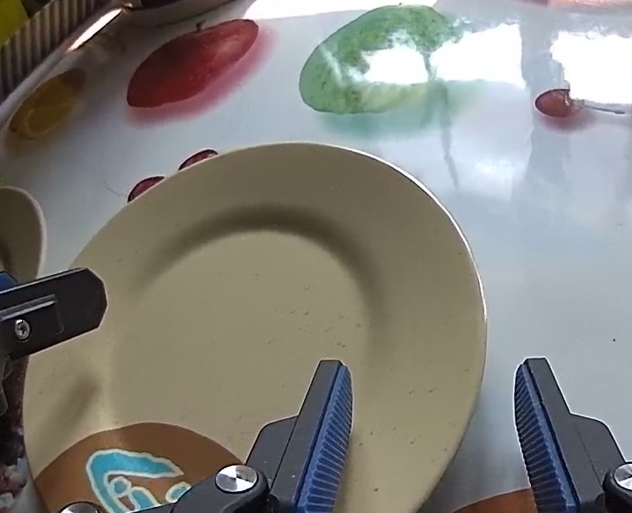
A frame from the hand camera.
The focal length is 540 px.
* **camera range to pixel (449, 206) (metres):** 0.173
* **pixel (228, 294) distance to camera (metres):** 0.172
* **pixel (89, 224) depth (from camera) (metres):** 0.231
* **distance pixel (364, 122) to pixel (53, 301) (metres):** 0.135
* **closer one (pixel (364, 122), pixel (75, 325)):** pixel (75, 325)
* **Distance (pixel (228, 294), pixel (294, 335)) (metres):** 0.029
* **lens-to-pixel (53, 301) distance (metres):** 0.140
